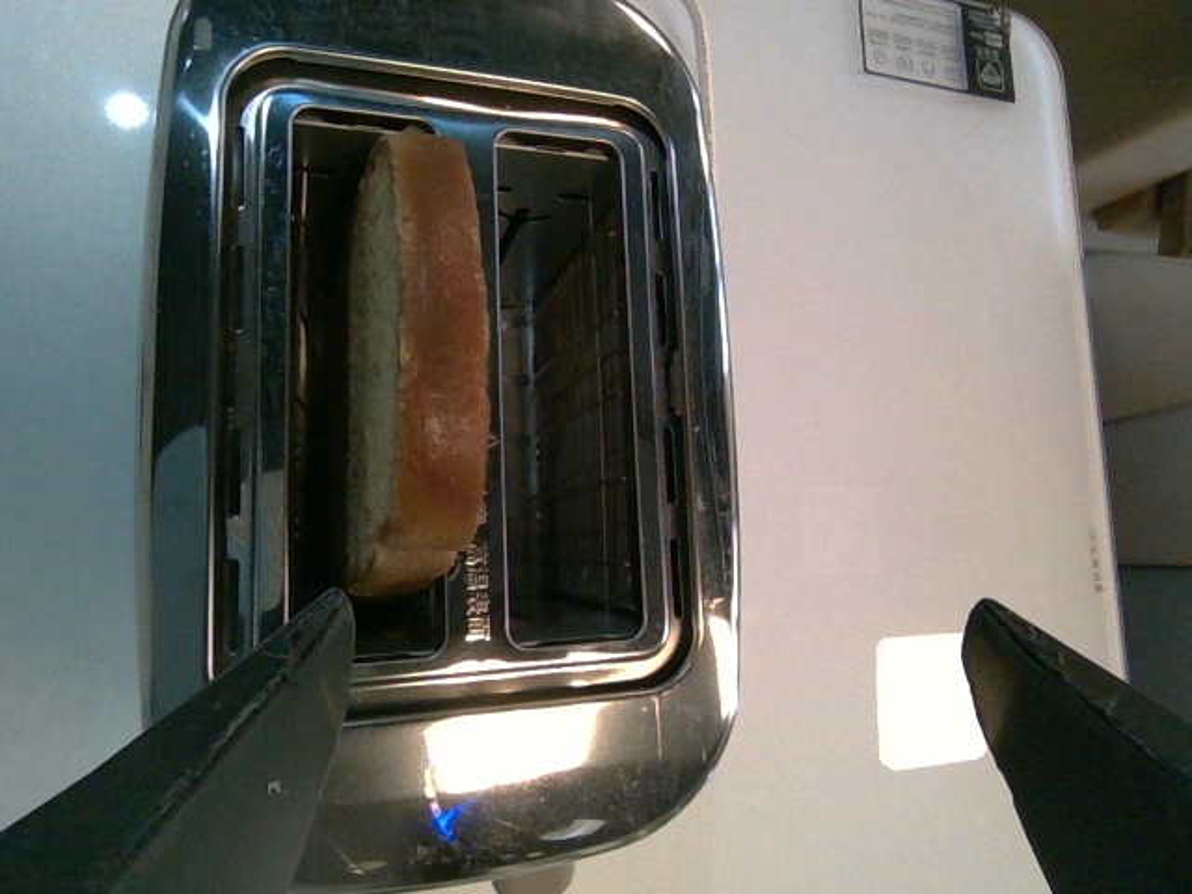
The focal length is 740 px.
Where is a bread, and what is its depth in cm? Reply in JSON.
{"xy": [416, 269], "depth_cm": 14.8}
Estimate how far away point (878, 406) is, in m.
0.483
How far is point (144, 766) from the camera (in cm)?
6.7
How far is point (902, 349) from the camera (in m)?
0.495
